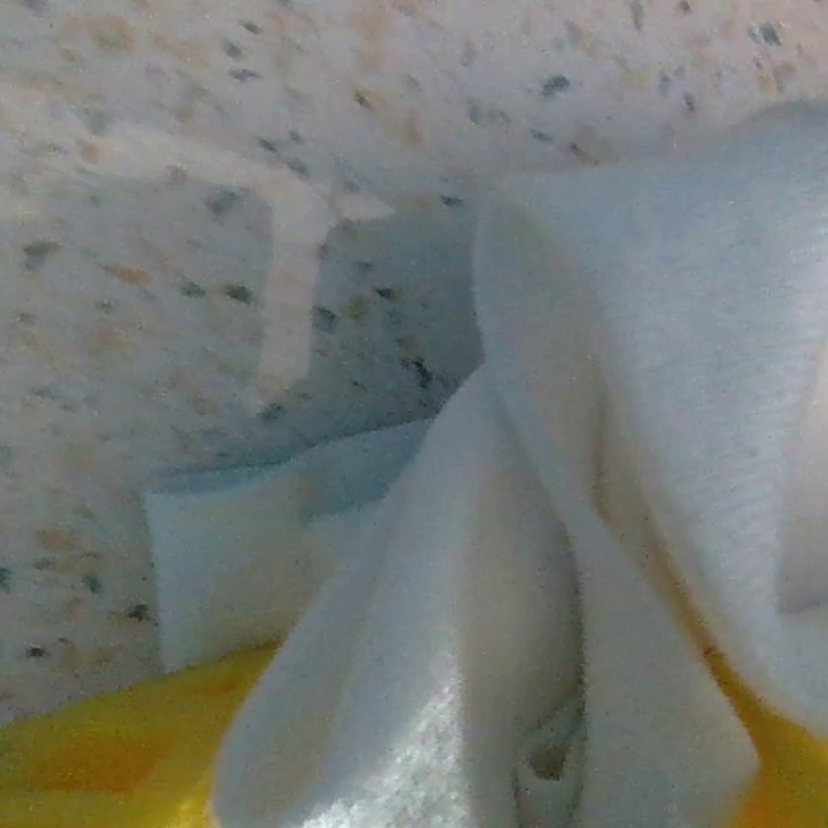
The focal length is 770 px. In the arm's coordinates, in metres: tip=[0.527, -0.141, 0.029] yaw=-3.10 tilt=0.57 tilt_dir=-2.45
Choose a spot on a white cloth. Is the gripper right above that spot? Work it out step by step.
White cloth: at (791, 410)
Spot straight below the gripper: (500, 690)
Error right in the picture ≈ 0.024 m
Error up in the picture ≈ 0.035 m
Picture right, in the arm's axes = (cos(yaw), sin(yaw)) = (cos(-3.10), sin(-3.10)) = (-0.999, -0.042)
Picture up, in the arm's axes = (-sin(yaw), cos(yaw)) = (0.042, -0.999)
Move = error right × picture right + error up × picture up = 0.024 × (-0.999, -0.042) + 0.035 × (0.042, -0.999) = (-0.023, -0.036) m
Target = tip + move = (0.527, -0.141) + (-0.023, -0.036) = (0.504, -0.177) m
Length of the move = √((-0.023)² + (-0.036)²) = 0.043 m
Lined up (within 0.02 m)? 0.043 ≥ 0.02, so no
